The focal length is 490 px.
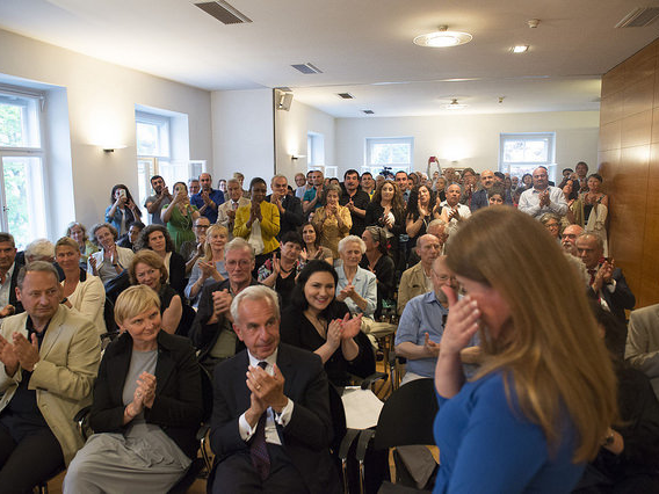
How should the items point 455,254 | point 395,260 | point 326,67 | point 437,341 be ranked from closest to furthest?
1. point 455,254
2. point 437,341
3. point 395,260
4. point 326,67

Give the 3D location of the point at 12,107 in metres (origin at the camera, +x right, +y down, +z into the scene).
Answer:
(-4.06, -1.79, 6.28)

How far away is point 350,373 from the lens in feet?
9.45

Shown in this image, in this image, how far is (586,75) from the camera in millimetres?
8620

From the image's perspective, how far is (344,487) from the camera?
2135mm

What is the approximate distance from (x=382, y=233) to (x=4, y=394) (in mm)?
3256

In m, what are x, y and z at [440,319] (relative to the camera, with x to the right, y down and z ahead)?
(0.67, 0.44, 2.96)

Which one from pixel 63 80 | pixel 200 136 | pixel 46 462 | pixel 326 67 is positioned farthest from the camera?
pixel 200 136

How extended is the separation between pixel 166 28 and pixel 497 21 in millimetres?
3752

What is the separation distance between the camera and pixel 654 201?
20.2ft

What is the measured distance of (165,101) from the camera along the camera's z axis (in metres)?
8.63

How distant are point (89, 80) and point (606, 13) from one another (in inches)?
256

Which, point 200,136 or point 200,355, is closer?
point 200,355

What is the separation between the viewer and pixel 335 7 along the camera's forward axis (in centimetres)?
496

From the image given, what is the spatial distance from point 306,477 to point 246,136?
873 centimetres

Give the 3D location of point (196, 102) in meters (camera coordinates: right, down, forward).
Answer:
(-2.59, -2.82, 9.58)

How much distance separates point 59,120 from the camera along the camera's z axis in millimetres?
6558

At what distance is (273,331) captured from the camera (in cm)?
213

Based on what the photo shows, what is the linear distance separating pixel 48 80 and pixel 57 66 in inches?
10.2

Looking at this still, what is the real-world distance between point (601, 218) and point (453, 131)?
333 inches

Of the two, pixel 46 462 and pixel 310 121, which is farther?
pixel 310 121

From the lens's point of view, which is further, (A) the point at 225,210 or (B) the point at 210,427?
(A) the point at 225,210

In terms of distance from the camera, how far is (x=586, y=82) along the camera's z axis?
9.73m
